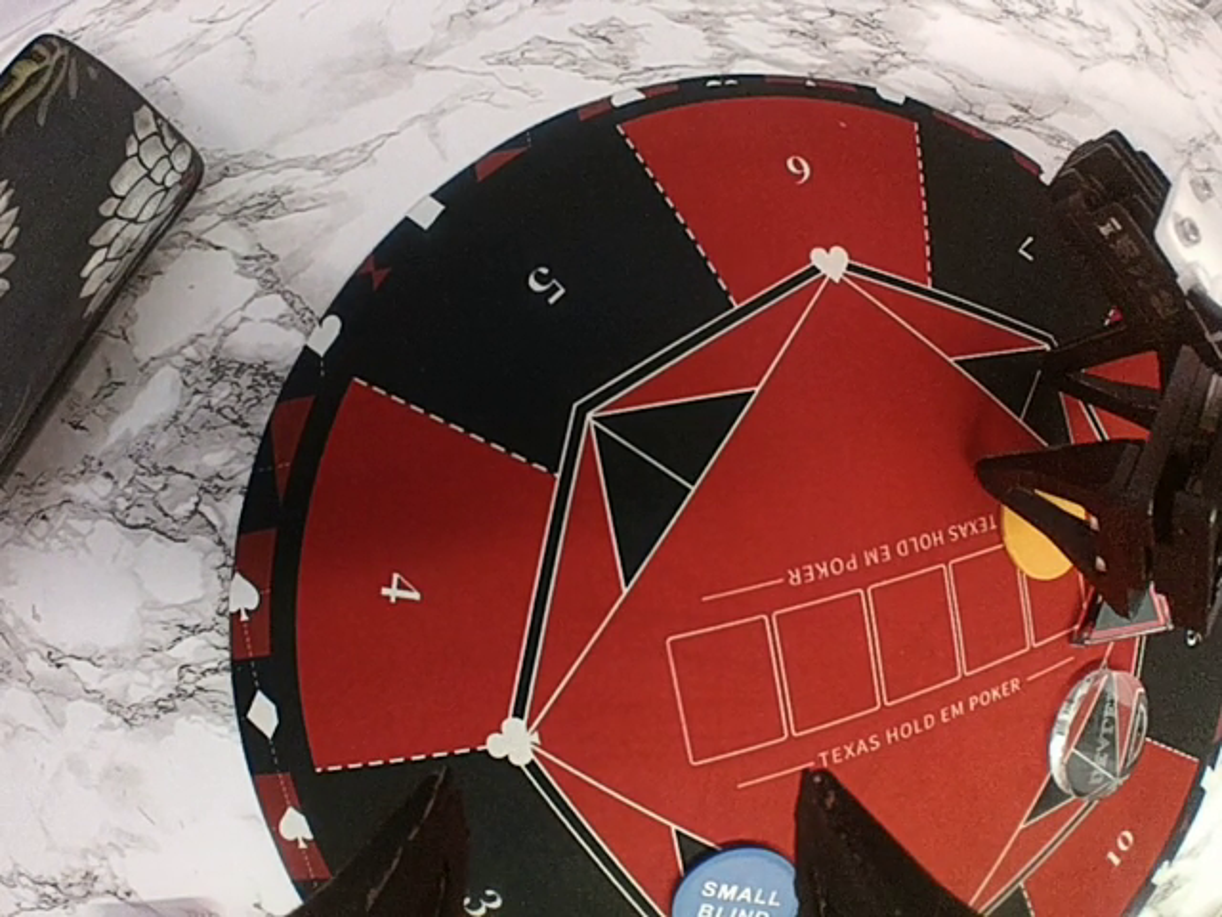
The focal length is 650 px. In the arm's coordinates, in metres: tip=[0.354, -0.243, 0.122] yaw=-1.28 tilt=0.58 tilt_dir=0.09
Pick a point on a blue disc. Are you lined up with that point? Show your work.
Blue disc: pixel (745, 879)
Going straight down, the gripper lands at: (586, 682)
Gap right in the picture: about 0.054 m
Gap up in the picture: about -0.078 m
Picture right, in the arm's axes = (cos(yaw), sin(yaw)) = (cos(-1.28), sin(-1.28)) = (0.287, -0.958)
Picture up, in the arm's axes = (-sin(yaw), cos(yaw)) = (0.958, 0.287)
Move = gap right * picture right + gap up * picture up = 0.054 * (0.287, -0.958) + (-0.078) * (0.958, 0.287) = (-0.059, -0.074) m
New position = tip + move = (0.354, -0.243) + (-0.059, -0.074) = (0.295, -0.317) m
Length of the move = sqrt((-0.059)^2 + (-0.074)^2) = 0.095 m
Lined up (within 0.02 m)? 0.095 >= 0.02, so no
